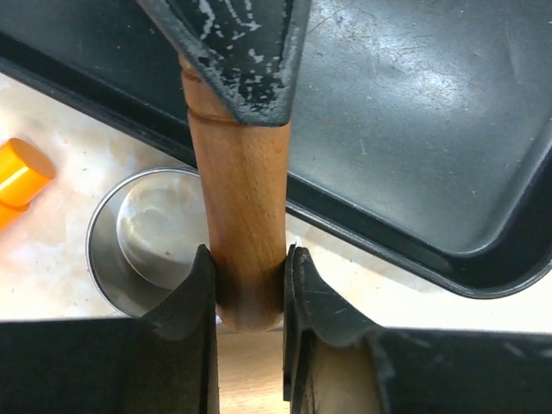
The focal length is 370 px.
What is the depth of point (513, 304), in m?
0.206
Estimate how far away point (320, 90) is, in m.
0.183
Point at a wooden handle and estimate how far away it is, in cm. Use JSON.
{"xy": [240, 150], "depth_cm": 9.5}
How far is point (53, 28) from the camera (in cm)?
17.5
